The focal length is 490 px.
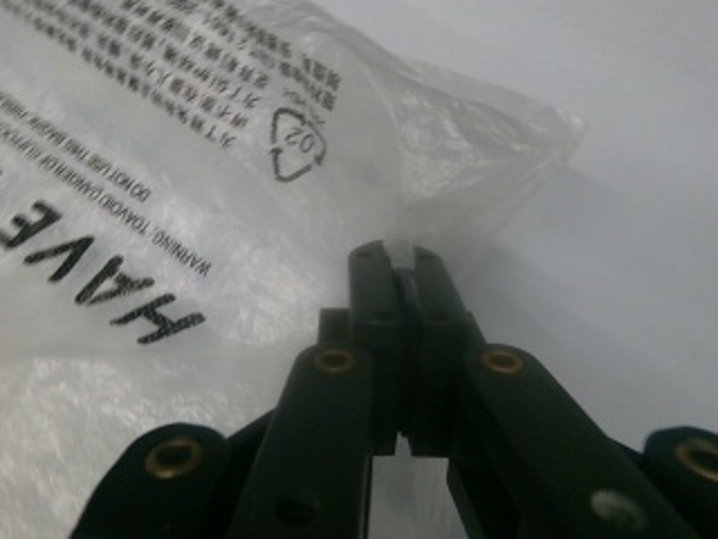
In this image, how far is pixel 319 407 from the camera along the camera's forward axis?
0.207ft

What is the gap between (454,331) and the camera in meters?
0.079

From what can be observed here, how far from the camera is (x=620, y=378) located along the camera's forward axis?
141 millimetres

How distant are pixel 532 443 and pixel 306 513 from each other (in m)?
0.027

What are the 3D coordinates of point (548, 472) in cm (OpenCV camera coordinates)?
(2.1, 2.2, 5.3)

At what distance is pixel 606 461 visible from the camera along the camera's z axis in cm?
5.4

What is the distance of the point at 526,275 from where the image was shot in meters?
0.150

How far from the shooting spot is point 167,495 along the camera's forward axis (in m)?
0.052

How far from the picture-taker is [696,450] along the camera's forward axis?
0.061 meters

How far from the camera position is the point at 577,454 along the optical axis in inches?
2.18

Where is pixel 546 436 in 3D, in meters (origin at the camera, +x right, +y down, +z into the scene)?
(0.022, 0.020, 0.058)

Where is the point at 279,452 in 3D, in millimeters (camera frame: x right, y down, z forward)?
(-9, 21, 56)

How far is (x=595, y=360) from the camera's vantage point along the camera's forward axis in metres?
0.143
